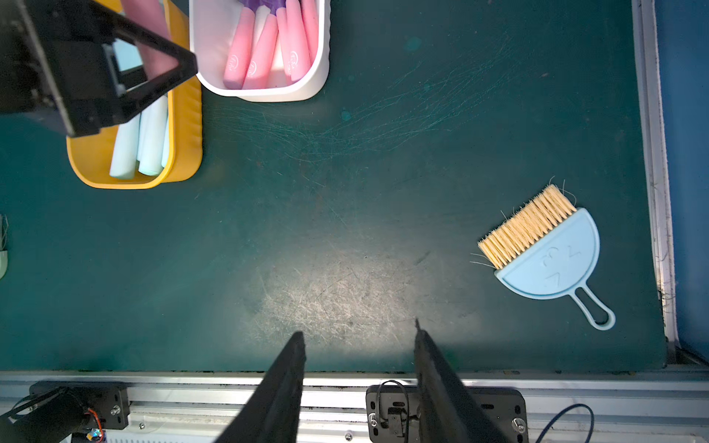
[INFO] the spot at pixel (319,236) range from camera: 35 centimetres.
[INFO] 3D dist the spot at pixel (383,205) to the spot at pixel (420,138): 9 centimetres.
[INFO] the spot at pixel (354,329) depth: 35 centimetres.
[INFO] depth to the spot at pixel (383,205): 33 centimetres.
